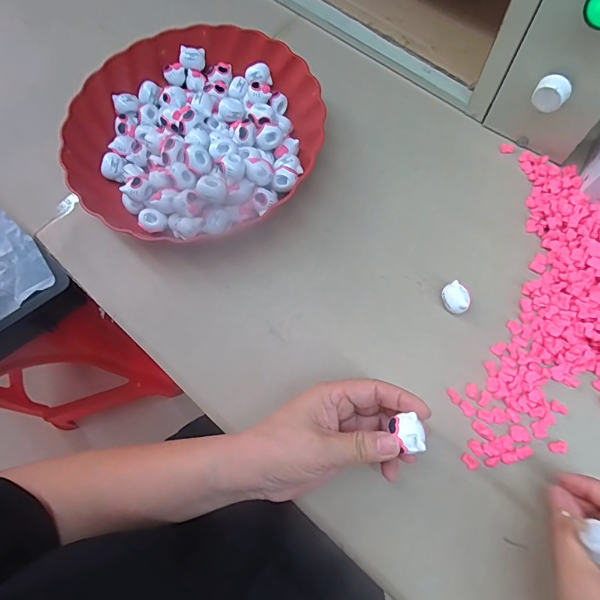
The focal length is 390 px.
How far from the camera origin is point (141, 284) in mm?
373

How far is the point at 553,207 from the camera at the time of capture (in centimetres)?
35.8

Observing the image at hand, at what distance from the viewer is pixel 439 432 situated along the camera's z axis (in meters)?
0.31

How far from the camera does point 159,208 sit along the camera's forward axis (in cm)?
36.2

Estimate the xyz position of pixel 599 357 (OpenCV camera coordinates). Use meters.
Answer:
(0.239, 0.046, 0.315)

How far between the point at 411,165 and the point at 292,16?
247mm

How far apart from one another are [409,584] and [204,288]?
28.5 cm

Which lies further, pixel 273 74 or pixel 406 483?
pixel 273 74

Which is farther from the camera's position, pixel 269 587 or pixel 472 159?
pixel 472 159

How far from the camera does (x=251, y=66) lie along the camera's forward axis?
415 millimetres

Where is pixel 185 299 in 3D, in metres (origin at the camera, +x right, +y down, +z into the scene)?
(-0.107, 0.000, 0.368)

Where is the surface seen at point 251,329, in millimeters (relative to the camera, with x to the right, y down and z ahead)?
(-43, 26, 351)

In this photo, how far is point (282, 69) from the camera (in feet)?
1.34

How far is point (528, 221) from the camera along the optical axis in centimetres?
36.4

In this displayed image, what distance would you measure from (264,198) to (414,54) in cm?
24.9

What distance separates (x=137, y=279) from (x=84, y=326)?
1.436ft

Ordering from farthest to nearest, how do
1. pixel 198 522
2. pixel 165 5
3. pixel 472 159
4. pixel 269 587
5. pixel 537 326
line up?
pixel 165 5, pixel 472 159, pixel 537 326, pixel 198 522, pixel 269 587

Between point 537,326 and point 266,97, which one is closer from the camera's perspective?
point 537,326

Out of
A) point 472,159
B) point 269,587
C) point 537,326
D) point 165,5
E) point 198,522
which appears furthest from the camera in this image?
point 165,5

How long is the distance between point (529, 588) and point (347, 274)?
26.5 centimetres

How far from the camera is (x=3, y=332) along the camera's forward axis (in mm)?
581

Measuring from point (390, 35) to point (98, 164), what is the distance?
1.123ft

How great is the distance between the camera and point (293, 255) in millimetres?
362
